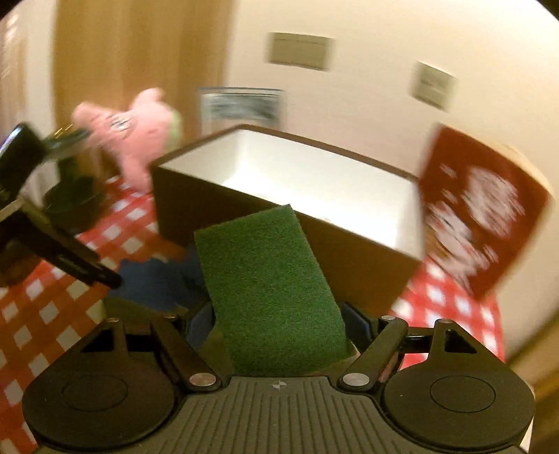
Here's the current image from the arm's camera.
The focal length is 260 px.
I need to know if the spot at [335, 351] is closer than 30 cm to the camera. Yes
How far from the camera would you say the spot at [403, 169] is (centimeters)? 56.4 cm
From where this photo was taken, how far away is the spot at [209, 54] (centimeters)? 54.4 cm
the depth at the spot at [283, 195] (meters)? 0.488 m
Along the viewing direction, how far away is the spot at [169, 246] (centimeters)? 34.2 cm
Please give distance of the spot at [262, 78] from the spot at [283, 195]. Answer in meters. 0.374 m
